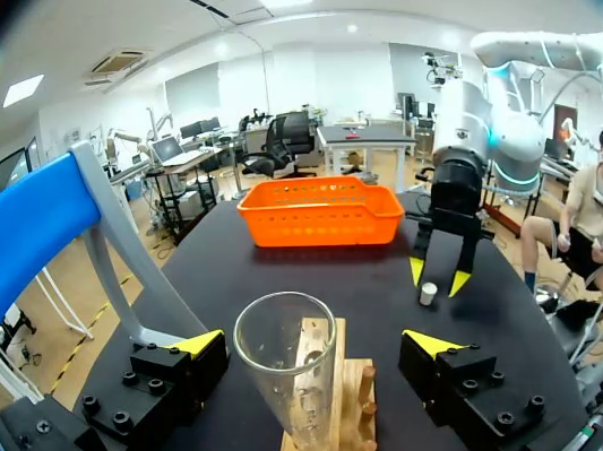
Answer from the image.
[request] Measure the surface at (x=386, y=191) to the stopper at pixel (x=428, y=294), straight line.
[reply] Close to 0.267m.
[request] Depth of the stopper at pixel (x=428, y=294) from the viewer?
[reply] Around 0.274m.
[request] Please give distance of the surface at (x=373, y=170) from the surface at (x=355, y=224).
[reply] The distance is about 3.317m.
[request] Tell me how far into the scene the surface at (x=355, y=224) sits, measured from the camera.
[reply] Somewhere near 0.402m.
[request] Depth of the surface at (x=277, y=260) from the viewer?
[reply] Somewhere near 0.417m.
